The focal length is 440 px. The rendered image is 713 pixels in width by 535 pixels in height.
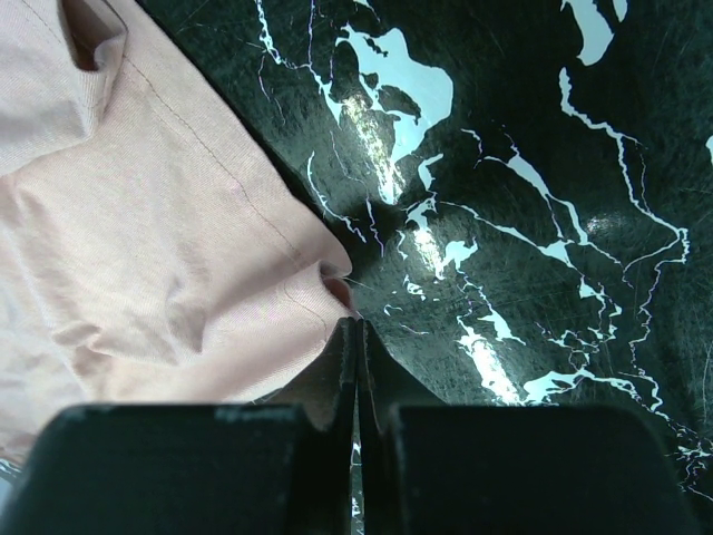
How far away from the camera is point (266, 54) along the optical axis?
0.457 ft

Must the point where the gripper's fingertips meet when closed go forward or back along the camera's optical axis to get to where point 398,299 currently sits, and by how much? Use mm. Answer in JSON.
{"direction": "forward", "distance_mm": 38}

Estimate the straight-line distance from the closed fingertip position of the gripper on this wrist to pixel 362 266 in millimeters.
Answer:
39

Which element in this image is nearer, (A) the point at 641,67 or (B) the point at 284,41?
(A) the point at 641,67

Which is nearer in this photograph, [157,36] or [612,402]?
[157,36]

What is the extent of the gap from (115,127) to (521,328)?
18.4 centimetres

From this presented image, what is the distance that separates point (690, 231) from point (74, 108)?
22.4 cm

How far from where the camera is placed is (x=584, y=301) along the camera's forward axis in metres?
0.159

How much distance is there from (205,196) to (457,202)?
104 millimetres

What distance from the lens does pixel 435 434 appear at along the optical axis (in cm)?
3.3

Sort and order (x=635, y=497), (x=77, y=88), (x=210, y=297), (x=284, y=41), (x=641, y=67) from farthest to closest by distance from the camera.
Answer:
(x=210, y=297) > (x=77, y=88) > (x=284, y=41) > (x=641, y=67) > (x=635, y=497)

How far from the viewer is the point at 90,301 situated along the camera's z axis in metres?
0.254

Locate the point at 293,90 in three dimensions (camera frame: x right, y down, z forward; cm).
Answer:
(-2.2, -6.0, 14.4)

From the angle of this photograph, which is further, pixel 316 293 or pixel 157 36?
pixel 316 293

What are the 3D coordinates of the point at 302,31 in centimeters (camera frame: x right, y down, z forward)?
(-1.8, -7.3, 13.2)

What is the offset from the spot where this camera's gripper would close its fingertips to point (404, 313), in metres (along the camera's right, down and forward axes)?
(0.021, -0.001, 0.042)

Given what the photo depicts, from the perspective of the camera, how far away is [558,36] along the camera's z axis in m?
0.113

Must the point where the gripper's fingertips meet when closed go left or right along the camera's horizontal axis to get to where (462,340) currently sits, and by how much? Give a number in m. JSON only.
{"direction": "right", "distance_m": 0.046}

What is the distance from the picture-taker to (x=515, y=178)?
14.0 centimetres

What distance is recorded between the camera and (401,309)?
19.0cm

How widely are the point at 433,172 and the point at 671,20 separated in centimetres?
7.1

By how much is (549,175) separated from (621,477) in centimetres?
12.1

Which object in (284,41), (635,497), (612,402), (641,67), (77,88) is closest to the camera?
(635,497)

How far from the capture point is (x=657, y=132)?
0.119 m

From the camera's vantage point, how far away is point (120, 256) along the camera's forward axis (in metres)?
0.223

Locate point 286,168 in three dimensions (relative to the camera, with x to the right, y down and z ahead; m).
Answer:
(-0.028, -0.039, 0.164)

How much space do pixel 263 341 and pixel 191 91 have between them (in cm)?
11.7
